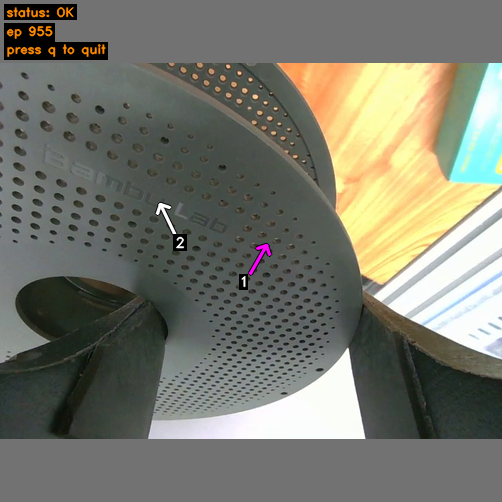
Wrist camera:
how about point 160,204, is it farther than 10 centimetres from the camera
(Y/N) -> N
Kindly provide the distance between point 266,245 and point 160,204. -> 3.0 centimetres
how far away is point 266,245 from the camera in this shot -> 9.5 centimetres
